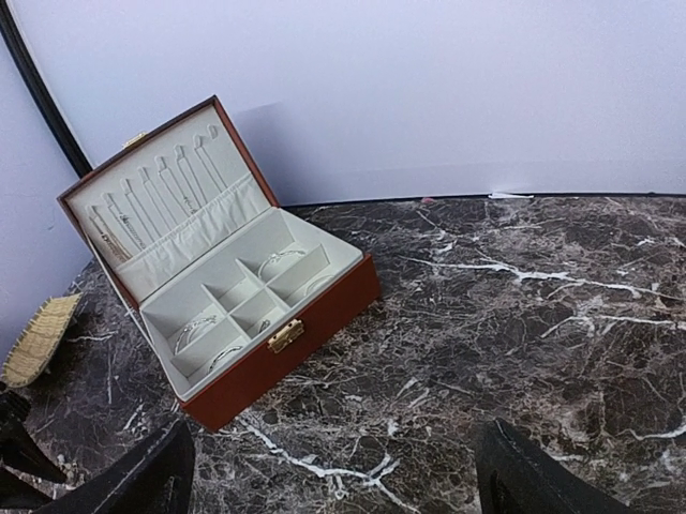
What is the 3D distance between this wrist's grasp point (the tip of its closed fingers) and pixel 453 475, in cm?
20.4

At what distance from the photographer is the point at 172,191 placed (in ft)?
1.382

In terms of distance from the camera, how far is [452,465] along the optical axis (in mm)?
242

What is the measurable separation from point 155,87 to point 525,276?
61.8 cm

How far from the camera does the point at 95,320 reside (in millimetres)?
524

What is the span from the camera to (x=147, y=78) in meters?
0.521

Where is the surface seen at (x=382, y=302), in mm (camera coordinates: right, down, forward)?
(52, 48, 390)

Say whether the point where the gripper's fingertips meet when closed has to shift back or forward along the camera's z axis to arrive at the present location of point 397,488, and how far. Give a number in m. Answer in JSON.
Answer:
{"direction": "forward", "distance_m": 0.148}

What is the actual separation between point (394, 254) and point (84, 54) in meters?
0.665

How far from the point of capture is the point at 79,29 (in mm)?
471

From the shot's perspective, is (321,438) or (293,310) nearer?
(321,438)

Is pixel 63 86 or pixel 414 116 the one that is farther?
pixel 63 86

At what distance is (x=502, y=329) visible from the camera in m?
0.319

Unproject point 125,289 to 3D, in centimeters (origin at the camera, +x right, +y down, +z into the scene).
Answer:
(-25.6, 4.0, 40.4)

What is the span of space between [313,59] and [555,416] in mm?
484

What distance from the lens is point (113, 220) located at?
1.264ft

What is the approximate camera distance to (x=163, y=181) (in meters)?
0.413

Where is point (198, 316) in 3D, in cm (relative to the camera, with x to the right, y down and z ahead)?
(-17.3, 7.6, 44.8)

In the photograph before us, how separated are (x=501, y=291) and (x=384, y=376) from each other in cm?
14.9

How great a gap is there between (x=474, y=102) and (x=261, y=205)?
0.312m

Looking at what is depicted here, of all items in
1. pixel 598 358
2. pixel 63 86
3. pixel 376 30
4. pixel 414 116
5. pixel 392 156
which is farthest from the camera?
pixel 63 86

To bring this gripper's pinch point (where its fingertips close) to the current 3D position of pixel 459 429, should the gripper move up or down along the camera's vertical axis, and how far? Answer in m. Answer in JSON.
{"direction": "down", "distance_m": 0.087}

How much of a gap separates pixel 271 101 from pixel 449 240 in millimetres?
318

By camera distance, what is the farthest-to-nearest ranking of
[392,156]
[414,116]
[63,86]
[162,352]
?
[63,86] > [392,156] > [414,116] > [162,352]

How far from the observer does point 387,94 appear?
44.7 centimetres

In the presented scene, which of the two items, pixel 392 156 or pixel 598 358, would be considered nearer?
pixel 598 358

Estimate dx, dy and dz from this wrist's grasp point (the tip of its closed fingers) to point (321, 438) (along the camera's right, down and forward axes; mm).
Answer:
(-11, 105, 199)
